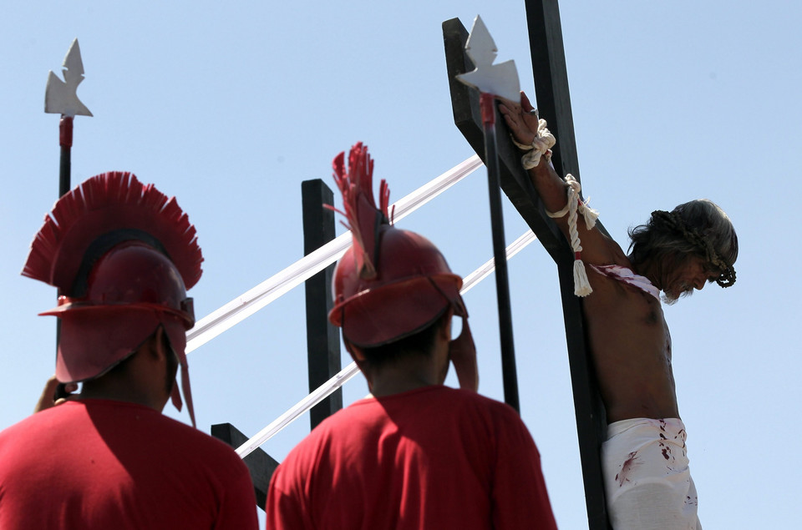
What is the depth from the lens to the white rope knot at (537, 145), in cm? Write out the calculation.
Edge pixels: (543, 118), (525, 169)
True span across the view ≈ 20.6 cm
Span in pixels = √((543 - 525)² + (169 - 118)²) = 54 px
Focal length ≈ 2300 px
Distance from the camera = focal length × true span / span in pixels = 2300 × 20.6 / 54 = 877.4 cm
